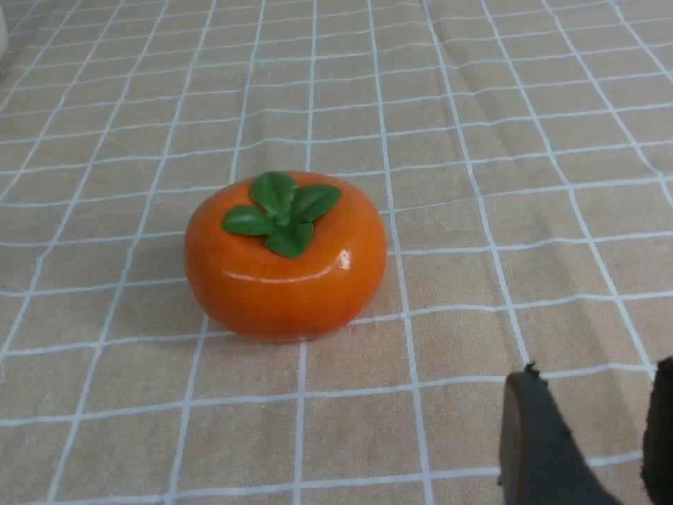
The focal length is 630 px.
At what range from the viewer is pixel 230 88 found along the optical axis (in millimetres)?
480

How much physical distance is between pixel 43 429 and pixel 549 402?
239mm

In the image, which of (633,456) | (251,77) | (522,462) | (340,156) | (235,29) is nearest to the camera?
(522,462)

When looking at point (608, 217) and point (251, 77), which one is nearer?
point (608, 217)

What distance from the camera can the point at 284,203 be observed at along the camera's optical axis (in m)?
0.28

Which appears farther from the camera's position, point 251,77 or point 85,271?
point 251,77

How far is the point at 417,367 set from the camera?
0.27 metres

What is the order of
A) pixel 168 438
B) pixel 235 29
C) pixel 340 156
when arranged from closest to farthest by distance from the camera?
pixel 168 438, pixel 340 156, pixel 235 29

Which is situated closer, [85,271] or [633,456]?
[633,456]

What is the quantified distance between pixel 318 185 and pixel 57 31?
0.45m

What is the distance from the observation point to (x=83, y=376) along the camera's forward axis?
0.29 meters

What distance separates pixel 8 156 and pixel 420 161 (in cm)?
28.1

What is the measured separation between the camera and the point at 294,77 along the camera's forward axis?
0.48m

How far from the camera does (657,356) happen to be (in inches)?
10.28

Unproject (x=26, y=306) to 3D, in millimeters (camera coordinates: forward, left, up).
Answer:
(329, 158, -28)

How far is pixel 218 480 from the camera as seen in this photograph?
0.24m

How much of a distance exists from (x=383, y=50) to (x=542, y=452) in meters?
0.45

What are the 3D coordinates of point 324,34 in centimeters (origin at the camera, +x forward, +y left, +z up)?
(53.3, 1.0, 18.1)

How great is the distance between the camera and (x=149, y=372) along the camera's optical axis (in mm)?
287

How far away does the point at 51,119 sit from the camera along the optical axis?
1.561ft

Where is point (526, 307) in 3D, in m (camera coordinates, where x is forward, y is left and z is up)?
(0.289, -0.087, -0.025)

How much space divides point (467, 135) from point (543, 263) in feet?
0.39
